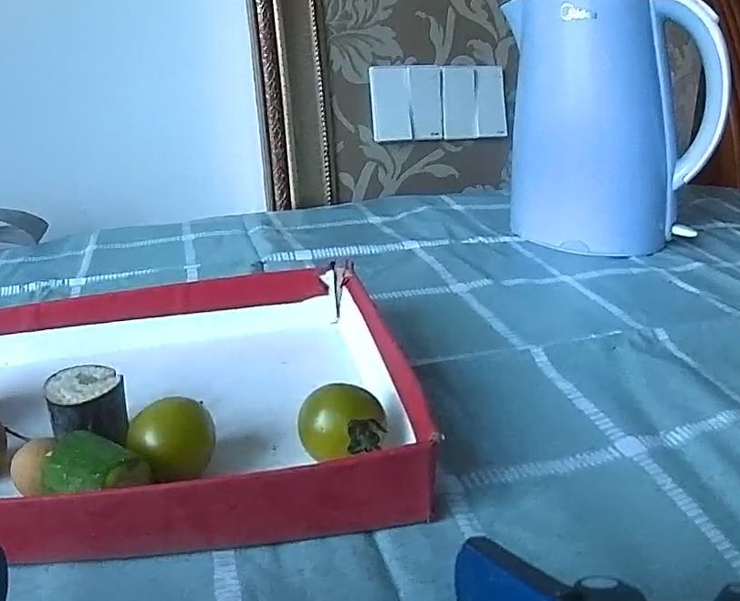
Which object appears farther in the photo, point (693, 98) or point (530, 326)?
point (693, 98)

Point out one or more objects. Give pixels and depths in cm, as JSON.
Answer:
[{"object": "red tray", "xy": [73, 526], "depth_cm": 20.1}, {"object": "blue kettle", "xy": [607, 116], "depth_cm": 53.2}]

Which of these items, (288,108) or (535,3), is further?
(288,108)

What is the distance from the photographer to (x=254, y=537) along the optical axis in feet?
0.721

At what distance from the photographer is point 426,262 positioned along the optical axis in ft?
1.731

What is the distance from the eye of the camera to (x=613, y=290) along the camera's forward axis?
1.555 ft

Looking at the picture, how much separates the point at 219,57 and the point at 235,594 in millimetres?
689

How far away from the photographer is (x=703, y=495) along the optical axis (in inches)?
9.84

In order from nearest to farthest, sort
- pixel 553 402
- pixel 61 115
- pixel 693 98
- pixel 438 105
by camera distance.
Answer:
pixel 553 402 → pixel 61 115 → pixel 438 105 → pixel 693 98

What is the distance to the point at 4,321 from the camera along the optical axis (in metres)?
0.357

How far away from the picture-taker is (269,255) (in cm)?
54.6

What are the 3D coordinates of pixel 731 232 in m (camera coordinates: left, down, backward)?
(-0.383, -0.079, -0.641)

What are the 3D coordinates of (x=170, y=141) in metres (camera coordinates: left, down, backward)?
(0.231, -0.193, -0.772)

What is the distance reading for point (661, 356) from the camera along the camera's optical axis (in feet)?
1.204

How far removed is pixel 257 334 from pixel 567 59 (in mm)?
355

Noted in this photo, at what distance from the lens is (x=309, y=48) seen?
73.2cm

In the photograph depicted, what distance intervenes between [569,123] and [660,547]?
1.327ft

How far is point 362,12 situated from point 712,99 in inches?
16.04
